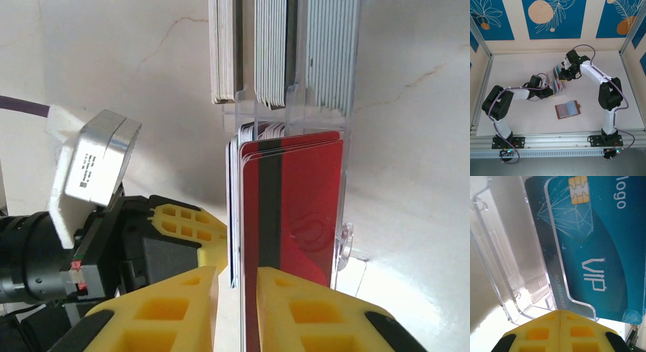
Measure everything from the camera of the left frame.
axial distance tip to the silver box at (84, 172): 5.9 cm.
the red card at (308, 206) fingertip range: 3.6 cm.
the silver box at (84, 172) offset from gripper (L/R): 7.6 cm left.
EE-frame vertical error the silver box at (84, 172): 1.0 cm up.
